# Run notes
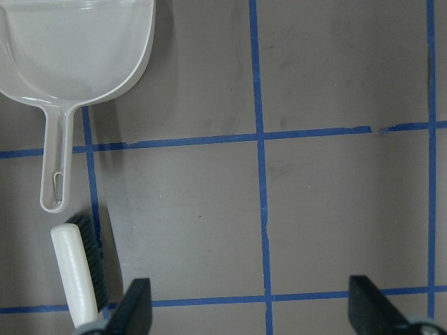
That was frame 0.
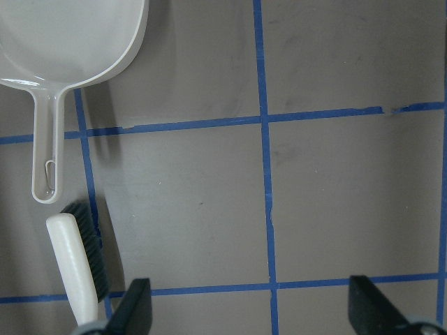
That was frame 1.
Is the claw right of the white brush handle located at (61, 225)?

yes

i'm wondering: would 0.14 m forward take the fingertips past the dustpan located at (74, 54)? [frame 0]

no

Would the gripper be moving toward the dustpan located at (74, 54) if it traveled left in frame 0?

yes

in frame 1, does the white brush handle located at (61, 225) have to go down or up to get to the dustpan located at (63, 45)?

up

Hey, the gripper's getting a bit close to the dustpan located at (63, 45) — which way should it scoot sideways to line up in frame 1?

left

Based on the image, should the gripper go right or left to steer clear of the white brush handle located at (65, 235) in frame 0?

right

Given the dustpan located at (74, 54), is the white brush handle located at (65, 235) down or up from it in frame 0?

down

